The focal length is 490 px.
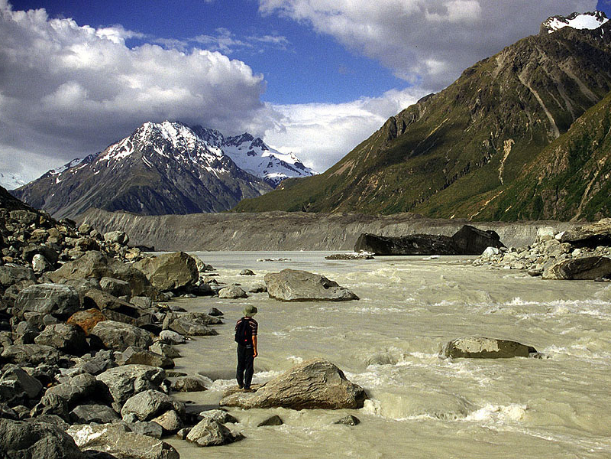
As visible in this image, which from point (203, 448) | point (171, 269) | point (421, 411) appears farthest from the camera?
point (171, 269)

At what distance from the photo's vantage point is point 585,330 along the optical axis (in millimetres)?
17159

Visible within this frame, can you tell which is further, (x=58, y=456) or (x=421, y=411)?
(x=421, y=411)

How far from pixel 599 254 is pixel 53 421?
1494 inches

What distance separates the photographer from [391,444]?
794cm

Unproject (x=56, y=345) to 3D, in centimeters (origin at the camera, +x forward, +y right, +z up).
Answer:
(1249, -625, -292)

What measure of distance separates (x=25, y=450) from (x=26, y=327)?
9.20 meters

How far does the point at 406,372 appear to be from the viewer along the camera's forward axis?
12.3m

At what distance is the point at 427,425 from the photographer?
8.82 metres

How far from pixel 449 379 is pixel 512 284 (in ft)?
71.2

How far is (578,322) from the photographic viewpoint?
742 inches

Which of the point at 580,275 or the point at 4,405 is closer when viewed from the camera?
the point at 4,405

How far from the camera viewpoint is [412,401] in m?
9.80

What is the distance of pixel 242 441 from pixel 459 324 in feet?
41.8

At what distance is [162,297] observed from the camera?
86.9 ft

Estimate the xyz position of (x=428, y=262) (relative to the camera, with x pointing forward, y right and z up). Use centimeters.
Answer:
(6270, 1594, -421)

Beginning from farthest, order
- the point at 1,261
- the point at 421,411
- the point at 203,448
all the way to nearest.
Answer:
the point at 1,261
the point at 421,411
the point at 203,448

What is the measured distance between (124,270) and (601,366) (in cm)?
2023

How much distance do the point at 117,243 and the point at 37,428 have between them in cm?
4476

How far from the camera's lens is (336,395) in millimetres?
9767

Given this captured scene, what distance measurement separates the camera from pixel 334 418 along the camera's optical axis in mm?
9128

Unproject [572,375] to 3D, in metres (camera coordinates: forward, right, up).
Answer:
(11.69, 6.48, -3.56)

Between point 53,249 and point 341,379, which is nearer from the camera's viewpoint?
point 341,379
